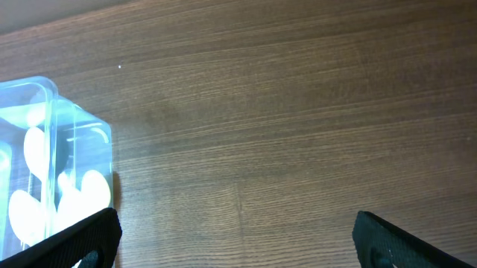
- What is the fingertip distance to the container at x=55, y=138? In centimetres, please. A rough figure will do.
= 19
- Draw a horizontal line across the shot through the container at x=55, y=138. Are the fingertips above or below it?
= below
